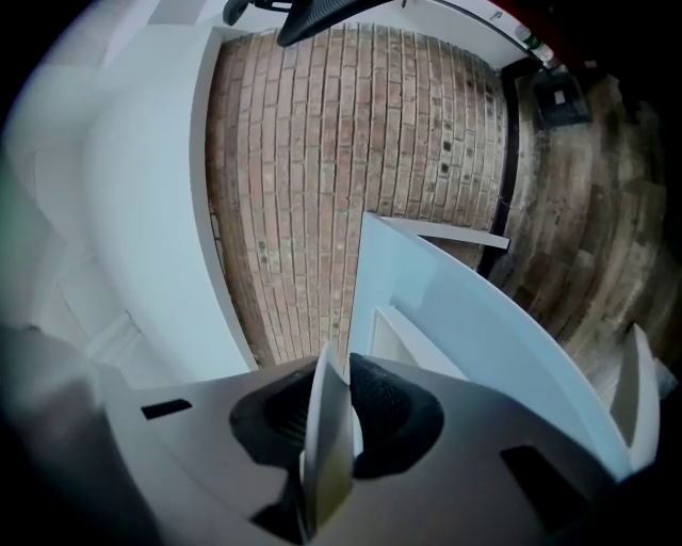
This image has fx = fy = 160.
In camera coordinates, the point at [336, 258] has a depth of seven hundred eleven millimetres.
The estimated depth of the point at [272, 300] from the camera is eight hundred twenty-four millimetres.
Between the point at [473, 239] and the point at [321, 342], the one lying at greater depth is the point at [321, 342].
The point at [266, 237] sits six hundred sixty-seven millimetres from the camera.
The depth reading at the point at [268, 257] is seven hundred eleven millimetres.
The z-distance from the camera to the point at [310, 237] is six hundred sixty-eight millimetres.
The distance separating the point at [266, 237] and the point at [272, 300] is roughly three hundred forty-three millimetres.
